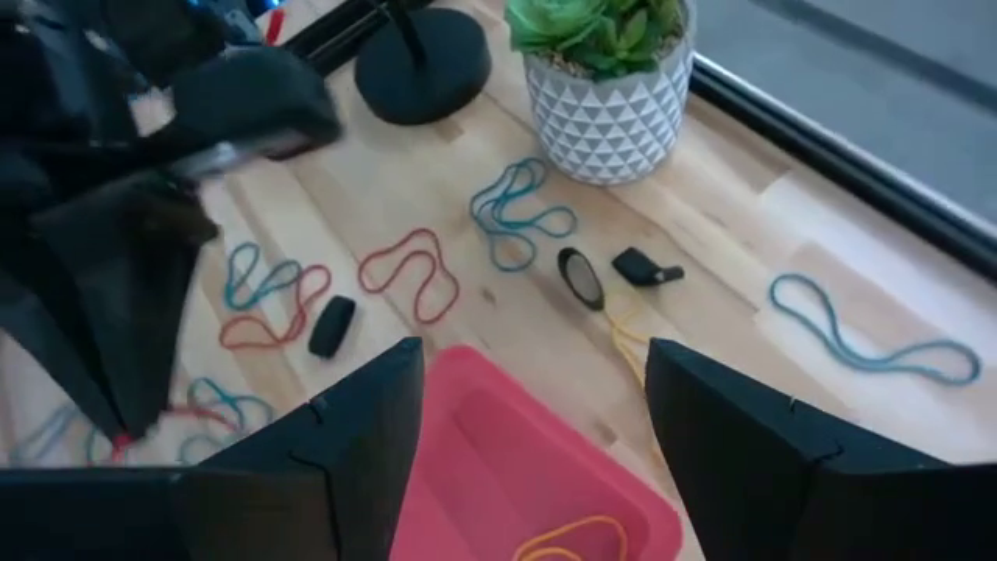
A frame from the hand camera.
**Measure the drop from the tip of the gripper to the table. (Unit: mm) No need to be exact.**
Roughly 283 millimetres

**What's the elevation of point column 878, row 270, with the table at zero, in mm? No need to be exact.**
Roughly 0 millimetres

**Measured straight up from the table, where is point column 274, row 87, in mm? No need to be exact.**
Roughly 299 millimetres

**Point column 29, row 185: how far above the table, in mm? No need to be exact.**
Roughly 299 millimetres

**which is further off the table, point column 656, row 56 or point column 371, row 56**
Point column 656, row 56

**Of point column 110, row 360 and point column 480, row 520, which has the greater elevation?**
Point column 110, row 360

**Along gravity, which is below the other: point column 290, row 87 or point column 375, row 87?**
Point column 375, row 87

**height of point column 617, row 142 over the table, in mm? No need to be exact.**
Roughly 62 millimetres

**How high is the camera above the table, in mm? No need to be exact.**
Roughly 389 millimetres

